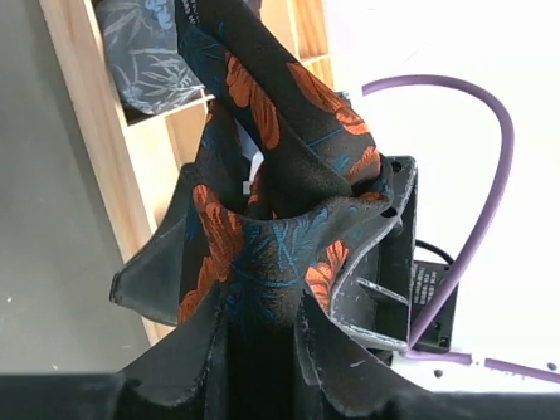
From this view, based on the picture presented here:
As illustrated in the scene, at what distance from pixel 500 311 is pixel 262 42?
76.0 cm

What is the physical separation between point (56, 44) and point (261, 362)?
36.2cm

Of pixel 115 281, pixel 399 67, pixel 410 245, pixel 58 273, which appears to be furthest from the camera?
pixel 399 67

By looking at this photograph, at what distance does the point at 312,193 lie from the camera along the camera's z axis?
12.9 centimetres

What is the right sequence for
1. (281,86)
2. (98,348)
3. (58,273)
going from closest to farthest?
(281,86), (58,273), (98,348)

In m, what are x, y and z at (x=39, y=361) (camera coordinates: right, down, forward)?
(-0.190, 0.120, 0.376)

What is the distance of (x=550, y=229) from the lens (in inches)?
27.14

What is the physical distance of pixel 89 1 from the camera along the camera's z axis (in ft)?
1.181

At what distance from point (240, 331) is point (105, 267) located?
35.0cm

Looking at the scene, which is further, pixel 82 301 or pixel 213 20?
pixel 82 301

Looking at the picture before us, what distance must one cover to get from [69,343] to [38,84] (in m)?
0.212

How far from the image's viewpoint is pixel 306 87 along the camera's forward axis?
0.132 m

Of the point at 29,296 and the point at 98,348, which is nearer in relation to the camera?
the point at 29,296

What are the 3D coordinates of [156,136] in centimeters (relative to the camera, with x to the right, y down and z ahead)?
(-12.2, -7.3, 48.4)

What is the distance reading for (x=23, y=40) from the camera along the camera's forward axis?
36.5cm

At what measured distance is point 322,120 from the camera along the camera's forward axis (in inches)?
5.17

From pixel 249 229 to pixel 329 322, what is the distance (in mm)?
27

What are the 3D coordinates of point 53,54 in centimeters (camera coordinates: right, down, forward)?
(-18.1, -12.4, 38.8)

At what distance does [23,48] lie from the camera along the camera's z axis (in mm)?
365

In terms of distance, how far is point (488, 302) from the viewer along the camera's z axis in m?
0.781

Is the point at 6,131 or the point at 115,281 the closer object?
the point at 115,281

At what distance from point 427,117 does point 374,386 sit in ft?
2.287

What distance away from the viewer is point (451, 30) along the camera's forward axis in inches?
26.20
